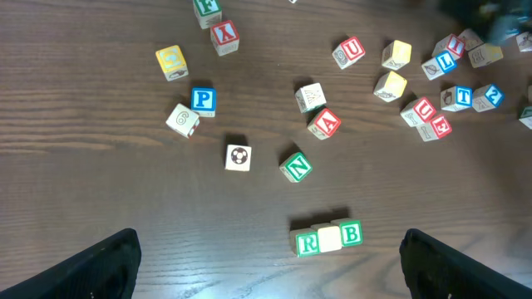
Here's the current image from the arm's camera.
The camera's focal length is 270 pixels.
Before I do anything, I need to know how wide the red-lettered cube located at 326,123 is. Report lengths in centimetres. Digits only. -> 3.7
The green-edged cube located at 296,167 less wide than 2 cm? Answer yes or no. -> No.
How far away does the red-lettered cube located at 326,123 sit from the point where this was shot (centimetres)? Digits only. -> 36.7
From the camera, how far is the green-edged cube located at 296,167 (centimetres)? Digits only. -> 35.3
